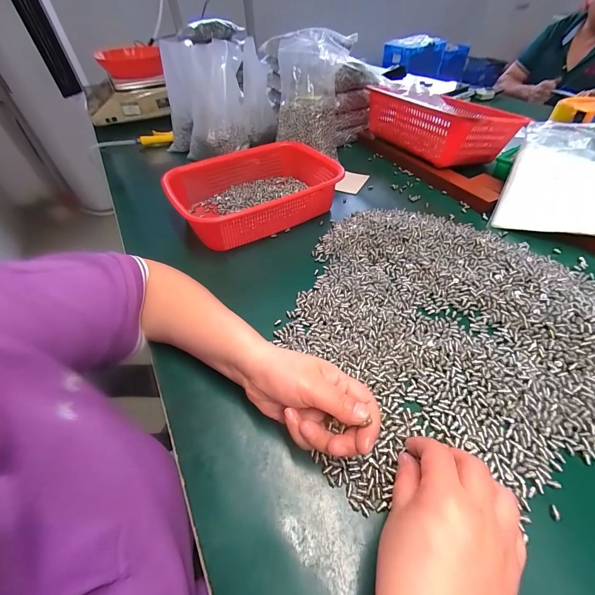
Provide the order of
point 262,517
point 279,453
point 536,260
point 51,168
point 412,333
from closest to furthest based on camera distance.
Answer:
1. point 262,517
2. point 279,453
3. point 412,333
4. point 536,260
5. point 51,168

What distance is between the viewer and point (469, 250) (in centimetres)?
42.9

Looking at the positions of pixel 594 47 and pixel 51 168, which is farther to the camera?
pixel 51 168

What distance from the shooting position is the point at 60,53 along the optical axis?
1.693 m

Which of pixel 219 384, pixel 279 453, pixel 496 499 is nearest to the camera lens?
pixel 496 499

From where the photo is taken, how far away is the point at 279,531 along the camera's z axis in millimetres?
225

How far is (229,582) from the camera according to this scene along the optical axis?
20.4 centimetres

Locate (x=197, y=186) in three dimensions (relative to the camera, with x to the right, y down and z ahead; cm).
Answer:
(-19.7, -22.0, 56.1)

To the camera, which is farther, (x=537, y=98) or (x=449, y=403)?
(x=537, y=98)

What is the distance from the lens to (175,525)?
0.777 ft

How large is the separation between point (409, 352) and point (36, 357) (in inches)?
13.14

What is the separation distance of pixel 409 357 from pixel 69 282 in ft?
1.113

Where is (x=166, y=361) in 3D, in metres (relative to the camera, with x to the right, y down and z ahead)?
(-0.150, 0.073, 0.326)

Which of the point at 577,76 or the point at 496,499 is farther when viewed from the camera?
the point at 577,76

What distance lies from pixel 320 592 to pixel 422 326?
0.869 feet

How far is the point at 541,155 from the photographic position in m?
0.486

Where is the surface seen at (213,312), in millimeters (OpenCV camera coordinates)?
(-87, 16, 295)

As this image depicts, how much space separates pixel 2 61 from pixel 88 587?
108.24 inches

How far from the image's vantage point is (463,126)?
51.1 centimetres

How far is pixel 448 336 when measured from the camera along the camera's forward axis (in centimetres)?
33.7

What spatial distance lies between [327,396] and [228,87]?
0.975 meters

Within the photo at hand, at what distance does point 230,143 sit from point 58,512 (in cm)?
70.8

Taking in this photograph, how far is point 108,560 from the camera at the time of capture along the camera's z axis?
7.43 inches
